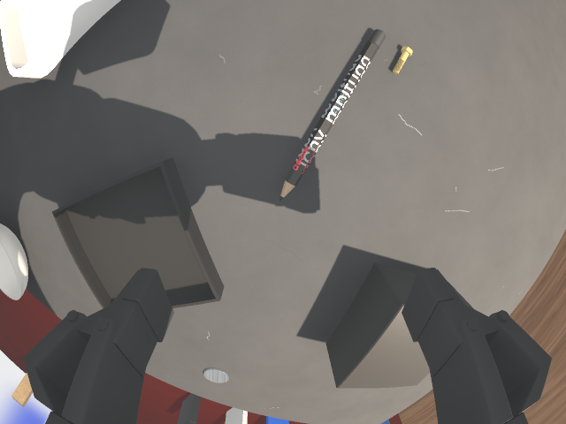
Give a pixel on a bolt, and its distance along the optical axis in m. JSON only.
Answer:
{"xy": [402, 58], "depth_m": 0.113}

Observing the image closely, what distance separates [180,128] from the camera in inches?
4.98

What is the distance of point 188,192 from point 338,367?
0.156 meters

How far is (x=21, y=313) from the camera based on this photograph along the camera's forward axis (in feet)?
4.079

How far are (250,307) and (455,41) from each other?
0.777 feet

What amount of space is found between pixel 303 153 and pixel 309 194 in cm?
2.6

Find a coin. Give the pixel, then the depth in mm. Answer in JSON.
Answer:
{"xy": [216, 375], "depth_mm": 195}

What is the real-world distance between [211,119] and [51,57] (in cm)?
13.3

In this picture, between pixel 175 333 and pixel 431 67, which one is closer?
pixel 431 67

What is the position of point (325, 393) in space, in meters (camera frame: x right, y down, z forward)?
(0.045, 0.196, 0.216)

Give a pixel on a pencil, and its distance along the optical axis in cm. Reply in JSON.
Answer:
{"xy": [332, 111], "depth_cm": 12.1}

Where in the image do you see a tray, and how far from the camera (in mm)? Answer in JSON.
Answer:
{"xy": [140, 237], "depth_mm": 144}

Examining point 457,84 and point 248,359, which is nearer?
point 457,84

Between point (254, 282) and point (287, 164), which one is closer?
point (287, 164)

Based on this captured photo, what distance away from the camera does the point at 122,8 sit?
0.314 ft

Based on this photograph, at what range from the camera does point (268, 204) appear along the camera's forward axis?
0.471ft

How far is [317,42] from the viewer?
0.114 metres

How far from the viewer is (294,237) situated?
0.151 meters

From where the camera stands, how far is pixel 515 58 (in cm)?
11.1

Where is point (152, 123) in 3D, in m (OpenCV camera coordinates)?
(-0.075, -0.051, 0.124)

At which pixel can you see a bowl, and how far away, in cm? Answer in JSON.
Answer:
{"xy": [17, 262], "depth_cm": 12.4}

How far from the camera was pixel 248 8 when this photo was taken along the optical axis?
0.105 meters

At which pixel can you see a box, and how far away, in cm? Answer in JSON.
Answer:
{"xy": [378, 336], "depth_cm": 12.6}
